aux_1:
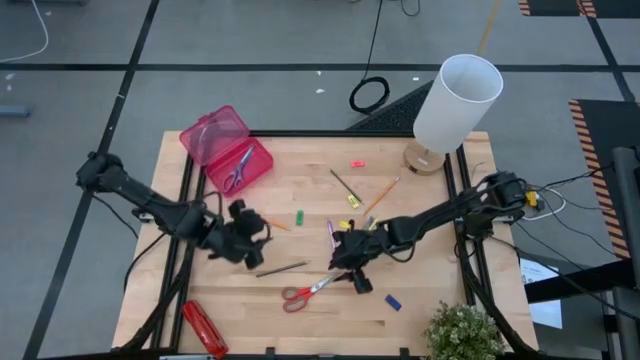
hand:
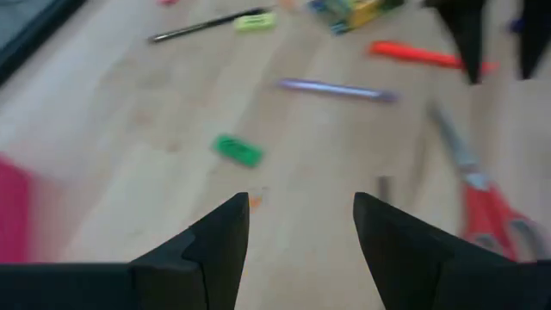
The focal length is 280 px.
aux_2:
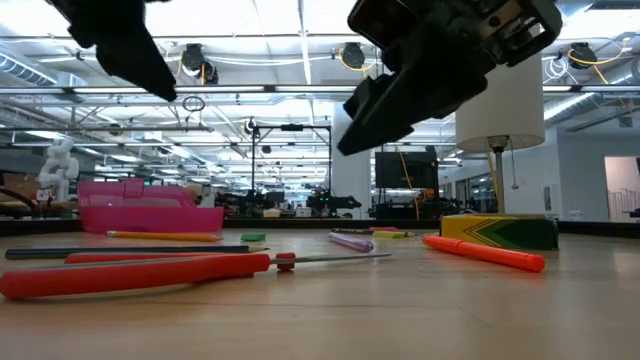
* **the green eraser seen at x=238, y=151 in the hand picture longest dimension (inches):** 2.1
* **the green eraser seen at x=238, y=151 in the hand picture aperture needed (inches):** 0.9
